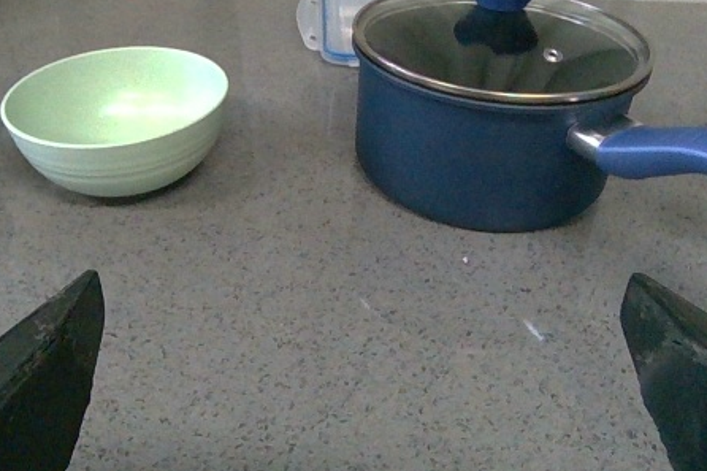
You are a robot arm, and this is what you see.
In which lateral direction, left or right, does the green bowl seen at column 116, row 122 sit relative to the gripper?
Aligning the TCP with the green bowl seen at column 116, row 122 requires a shift to the left.
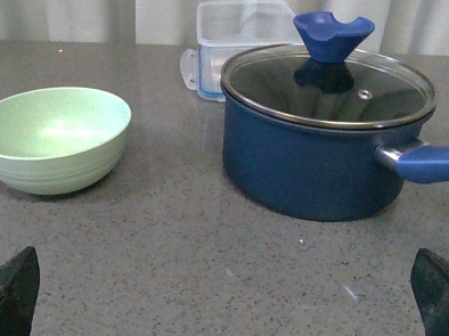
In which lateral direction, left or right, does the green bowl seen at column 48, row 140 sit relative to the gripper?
Aligning the TCP with the green bowl seen at column 48, row 140 requires a shift to the left.
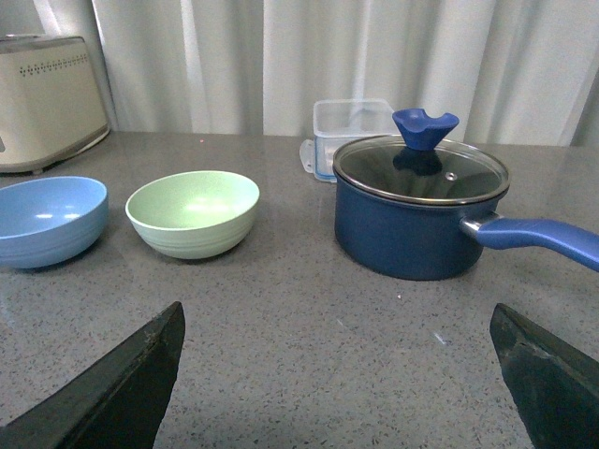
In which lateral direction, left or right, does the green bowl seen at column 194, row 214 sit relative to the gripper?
Aligning the TCP with the green bowl seen at column 194, row 214 requires a shift to the left.
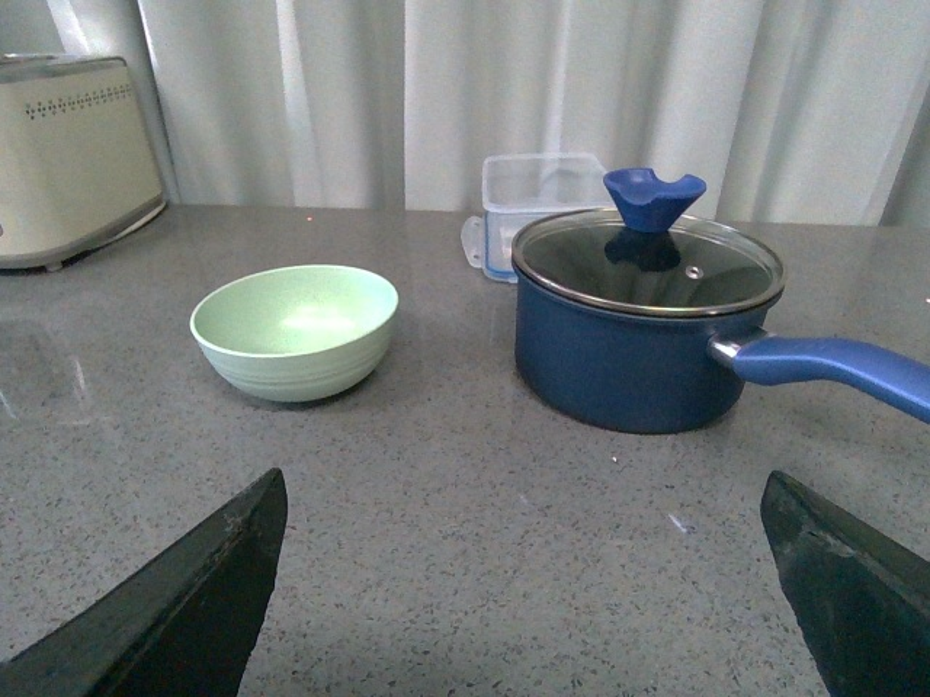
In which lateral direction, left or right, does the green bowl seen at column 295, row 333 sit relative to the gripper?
Aligning the TCP with the green bowl seen at column 295, row 333 requires a shift to the left.
